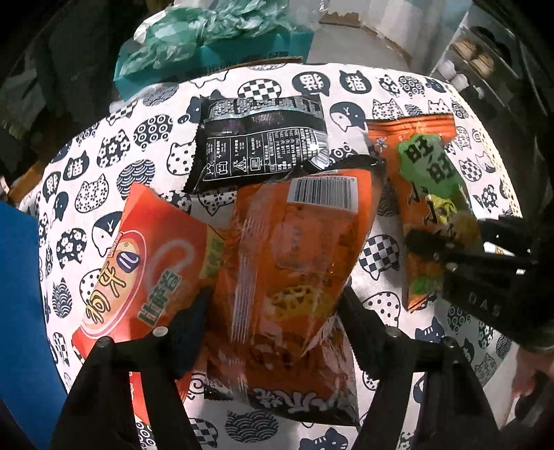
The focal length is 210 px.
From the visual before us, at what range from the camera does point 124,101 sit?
9.07 inches

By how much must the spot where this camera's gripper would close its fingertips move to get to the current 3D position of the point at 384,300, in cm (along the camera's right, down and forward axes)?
(8.5, 1.8, 1.4)

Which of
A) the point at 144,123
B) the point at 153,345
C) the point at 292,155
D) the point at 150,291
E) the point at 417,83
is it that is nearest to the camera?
the point at 153,345

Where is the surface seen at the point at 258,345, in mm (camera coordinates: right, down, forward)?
(-7, 47, 80)

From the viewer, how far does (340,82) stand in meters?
0.171

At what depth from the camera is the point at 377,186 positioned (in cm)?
8.7

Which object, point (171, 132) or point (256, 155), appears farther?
point (171, 132)

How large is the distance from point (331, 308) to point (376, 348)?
0.083ft

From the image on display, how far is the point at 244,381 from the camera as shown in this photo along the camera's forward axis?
0.077 meters

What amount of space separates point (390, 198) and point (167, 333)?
0.187 m

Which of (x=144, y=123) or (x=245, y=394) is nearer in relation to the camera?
(x=245, y=394)

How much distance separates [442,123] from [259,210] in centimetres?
17.2

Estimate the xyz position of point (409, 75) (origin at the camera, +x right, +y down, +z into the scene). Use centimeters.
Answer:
(17.7, -20.8, 17.8)

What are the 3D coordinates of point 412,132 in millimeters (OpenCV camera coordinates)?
(112, -83, 132)

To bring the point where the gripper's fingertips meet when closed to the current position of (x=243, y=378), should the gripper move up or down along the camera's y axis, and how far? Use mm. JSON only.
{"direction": "down", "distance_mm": 29}

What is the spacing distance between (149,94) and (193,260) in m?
0.299

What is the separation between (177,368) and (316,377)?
5.6 cm

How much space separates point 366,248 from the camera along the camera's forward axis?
0.155 metres

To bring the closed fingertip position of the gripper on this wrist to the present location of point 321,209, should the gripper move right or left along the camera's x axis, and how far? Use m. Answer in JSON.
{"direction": "right", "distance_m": 0.019}

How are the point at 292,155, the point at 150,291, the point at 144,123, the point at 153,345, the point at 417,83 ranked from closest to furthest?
the point at 153,345 < the point at 150,291 < the point at 292,155 < the point at 144,123 < the point at 417,83

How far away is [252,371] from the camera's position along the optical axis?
7.7 cm

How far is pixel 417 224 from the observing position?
13.3 centimetres

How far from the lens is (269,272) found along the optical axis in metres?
0.086

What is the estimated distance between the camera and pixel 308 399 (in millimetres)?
67

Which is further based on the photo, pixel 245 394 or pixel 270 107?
pixel 270 107

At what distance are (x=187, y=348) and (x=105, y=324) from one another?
0.195ft

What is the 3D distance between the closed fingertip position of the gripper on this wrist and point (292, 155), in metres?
0.086
